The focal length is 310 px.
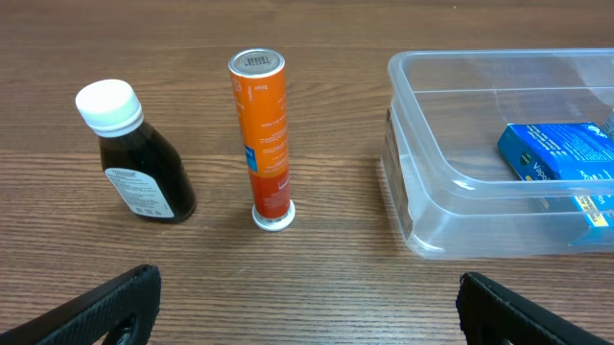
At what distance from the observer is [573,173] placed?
23.6cm

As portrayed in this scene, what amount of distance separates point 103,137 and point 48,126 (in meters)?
0.203

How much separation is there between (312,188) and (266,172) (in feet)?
0.278

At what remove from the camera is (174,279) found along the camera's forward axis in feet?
0.714

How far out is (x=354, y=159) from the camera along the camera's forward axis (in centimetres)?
29.6

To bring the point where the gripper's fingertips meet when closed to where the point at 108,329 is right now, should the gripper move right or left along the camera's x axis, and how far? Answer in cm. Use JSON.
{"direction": "left", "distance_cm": 4.6}

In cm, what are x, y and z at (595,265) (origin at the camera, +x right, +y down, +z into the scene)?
(21.4, 6.9, 23.1)

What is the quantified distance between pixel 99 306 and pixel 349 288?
17.3cm

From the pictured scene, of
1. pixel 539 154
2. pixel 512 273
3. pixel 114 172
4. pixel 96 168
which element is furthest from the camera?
pixel 96 168

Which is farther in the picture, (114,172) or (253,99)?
(114,172)

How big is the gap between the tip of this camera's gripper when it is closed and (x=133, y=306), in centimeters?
4.7

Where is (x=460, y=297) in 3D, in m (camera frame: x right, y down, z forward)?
(0.047, 0.038, 0.095)

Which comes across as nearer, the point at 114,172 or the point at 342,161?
the point at 114,172

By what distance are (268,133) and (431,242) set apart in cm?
13.8

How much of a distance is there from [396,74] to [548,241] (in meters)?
0.163

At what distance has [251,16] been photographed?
49.7cm

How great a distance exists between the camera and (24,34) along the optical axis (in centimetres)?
44.3

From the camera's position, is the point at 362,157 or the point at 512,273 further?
the point at 362,157

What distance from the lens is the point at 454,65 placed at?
24.7 cm

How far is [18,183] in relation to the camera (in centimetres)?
27.0

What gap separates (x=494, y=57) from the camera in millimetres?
245

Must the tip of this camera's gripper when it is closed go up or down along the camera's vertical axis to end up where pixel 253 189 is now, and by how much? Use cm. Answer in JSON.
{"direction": "up", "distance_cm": 2.3}

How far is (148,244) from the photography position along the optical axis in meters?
0.234

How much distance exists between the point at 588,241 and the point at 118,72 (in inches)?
19.70

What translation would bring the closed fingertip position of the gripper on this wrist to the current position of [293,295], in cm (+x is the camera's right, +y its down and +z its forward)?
(-1.0, 5.0, 11.7)

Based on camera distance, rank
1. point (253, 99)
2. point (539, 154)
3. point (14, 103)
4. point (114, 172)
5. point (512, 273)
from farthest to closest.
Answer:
point (14, 103)
point (539, 154)
point (512, 273)
point (114, 172)
point (253, 99)

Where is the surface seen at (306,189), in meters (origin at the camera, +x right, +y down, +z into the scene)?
(-0.002, 0.014, 0.273)
